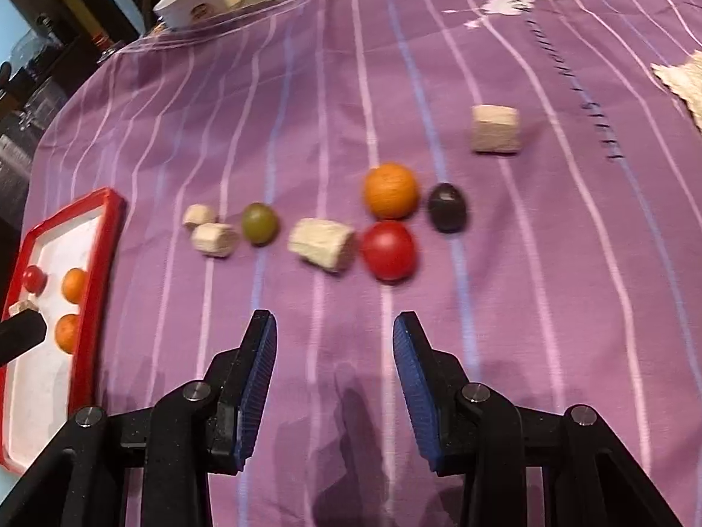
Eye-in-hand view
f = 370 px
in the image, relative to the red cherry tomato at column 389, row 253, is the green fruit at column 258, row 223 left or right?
left
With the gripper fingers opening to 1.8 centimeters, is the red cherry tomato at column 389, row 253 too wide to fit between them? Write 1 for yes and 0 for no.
1
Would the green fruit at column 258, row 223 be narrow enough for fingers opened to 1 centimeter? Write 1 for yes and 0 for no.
0
